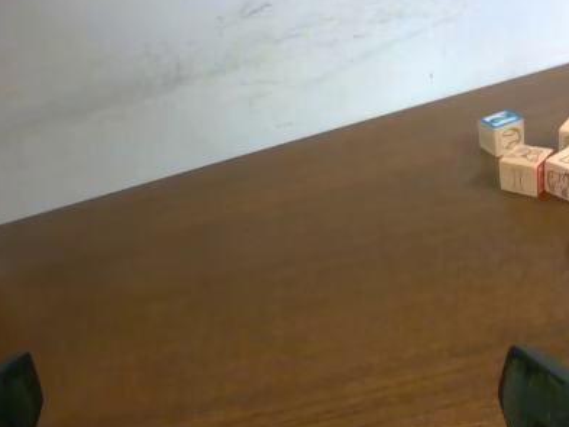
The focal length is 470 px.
**Question:** quick q: point (34,47) under 20 cm from the cam? Write 1 for yes and 0 for no.
**Answer:** 0

**Question:** quick q: point (304,277) under 70 cm from the cam? Write 1 for yes and 0 for no.
**Answer:** 1

**Question:** quick q: point (492,378) under 60 cm from the cam? Write 1 for yes and 0 for no.
**Answer:** 1

**Question:** quick q: point (362,226) under 80 cm from the cam? Write 1 for yes and 0 for no.
**Answer:** 1

